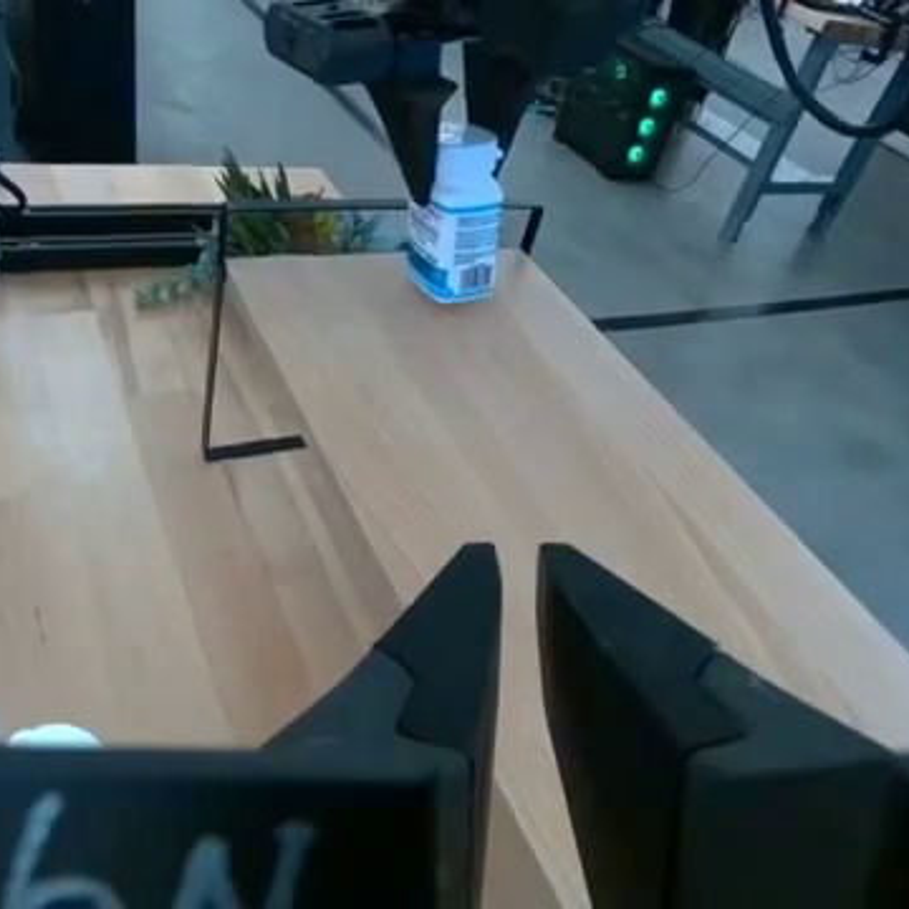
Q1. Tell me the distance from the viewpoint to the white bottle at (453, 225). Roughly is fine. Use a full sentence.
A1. The depth of the white bottle at (453, 225) is 0.43 meters.

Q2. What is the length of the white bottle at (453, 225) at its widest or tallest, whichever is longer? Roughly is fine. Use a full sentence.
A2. From one end to the other, the white bottle at (453, 225) is roughly 0.09 meters.

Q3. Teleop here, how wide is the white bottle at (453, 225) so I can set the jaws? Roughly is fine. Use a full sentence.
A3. Width-wise, the white bottle at (453, 225) comes in at 0.05 meters.

